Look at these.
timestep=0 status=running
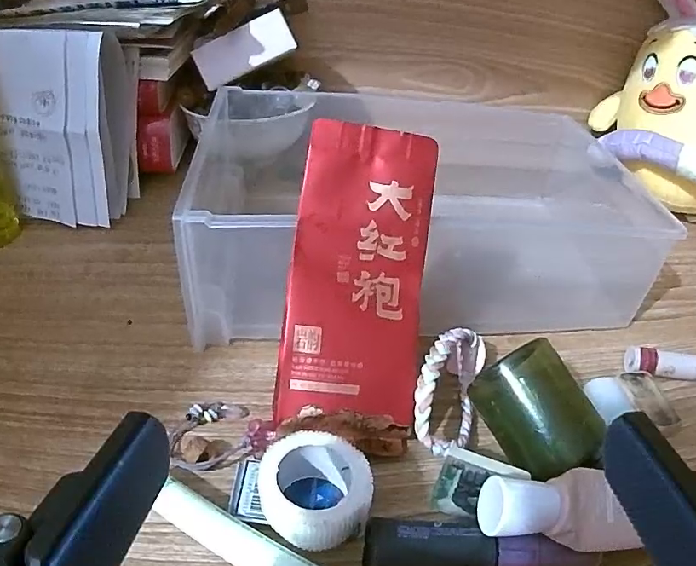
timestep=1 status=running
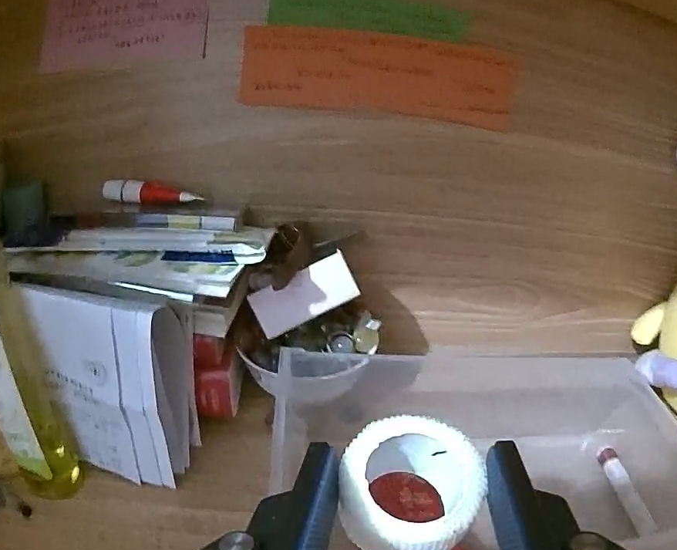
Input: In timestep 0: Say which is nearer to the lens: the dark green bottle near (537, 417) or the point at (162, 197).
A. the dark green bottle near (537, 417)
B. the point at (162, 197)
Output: A. the dark green bottle near (537, 417)
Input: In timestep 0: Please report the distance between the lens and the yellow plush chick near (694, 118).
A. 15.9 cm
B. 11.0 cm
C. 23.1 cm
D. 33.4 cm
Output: D. 33.4 cm
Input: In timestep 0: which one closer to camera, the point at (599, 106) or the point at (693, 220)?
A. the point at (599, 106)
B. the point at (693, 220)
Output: B. the point at (693, 220)
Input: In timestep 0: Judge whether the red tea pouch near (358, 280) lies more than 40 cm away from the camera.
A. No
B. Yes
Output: A. No
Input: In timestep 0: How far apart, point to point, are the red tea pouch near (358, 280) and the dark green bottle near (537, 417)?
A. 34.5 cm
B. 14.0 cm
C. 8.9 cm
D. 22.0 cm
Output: C. 8.9 cm
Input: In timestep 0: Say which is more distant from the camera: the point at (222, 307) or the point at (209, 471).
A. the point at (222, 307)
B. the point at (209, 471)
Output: A. the point at (222, 307)
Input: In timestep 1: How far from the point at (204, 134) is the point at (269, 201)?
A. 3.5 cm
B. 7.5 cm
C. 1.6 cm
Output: B. 7.5 cm
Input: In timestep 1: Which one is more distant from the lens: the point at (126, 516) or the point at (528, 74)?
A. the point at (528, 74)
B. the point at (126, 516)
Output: A. the point at (528, 74)
